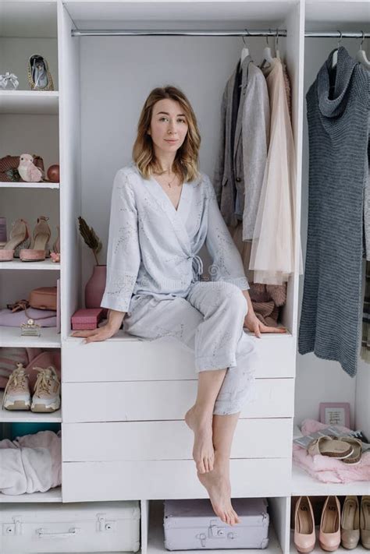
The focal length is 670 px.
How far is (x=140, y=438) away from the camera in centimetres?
233

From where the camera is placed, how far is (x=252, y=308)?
2.38m

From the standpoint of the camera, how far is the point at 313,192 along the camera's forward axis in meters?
2.51

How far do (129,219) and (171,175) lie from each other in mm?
248

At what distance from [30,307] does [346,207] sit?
4.13ft

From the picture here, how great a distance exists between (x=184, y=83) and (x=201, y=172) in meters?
0.40

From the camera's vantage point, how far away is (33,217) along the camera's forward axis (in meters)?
2.76

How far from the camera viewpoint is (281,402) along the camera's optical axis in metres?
2.34

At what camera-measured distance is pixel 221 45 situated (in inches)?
106

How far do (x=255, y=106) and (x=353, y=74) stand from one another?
35 cm

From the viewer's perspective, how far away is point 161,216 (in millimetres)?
2352

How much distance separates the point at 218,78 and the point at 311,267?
856 millimetres

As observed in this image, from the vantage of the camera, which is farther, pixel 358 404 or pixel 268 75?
pixel 358 404

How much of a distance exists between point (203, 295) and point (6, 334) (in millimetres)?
749

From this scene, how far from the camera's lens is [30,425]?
2.75 metres

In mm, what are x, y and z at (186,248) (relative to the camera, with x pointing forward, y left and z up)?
(2418, -7, 104)

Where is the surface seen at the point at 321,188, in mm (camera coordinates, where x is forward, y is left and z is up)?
(2443, -500, 325)

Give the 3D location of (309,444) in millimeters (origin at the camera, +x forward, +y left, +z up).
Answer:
(2621, -488, -657)

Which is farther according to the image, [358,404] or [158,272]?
[358,404]

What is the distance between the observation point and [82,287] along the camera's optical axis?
2.79m
